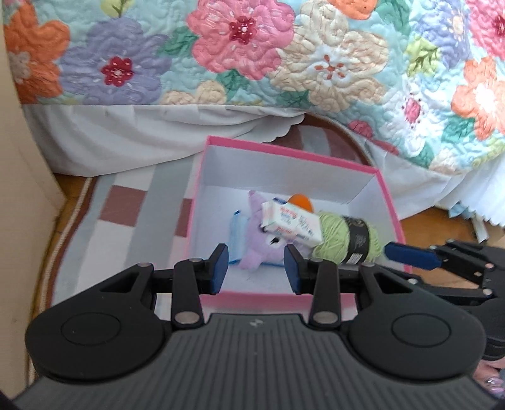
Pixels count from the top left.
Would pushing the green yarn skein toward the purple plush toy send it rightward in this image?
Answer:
no
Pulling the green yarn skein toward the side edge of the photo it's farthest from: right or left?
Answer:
left
